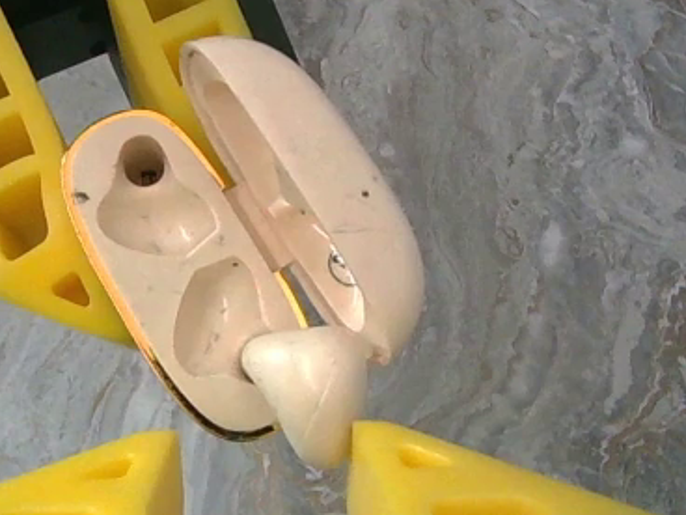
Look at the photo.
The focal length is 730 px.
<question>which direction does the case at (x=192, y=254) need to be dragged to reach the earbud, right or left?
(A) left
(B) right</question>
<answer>B</answer>
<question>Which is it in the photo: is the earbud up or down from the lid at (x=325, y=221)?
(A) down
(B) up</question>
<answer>A</answer>
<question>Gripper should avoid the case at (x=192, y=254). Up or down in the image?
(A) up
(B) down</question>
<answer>B</answer>
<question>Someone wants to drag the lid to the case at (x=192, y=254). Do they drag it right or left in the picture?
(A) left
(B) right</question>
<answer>A</answer>
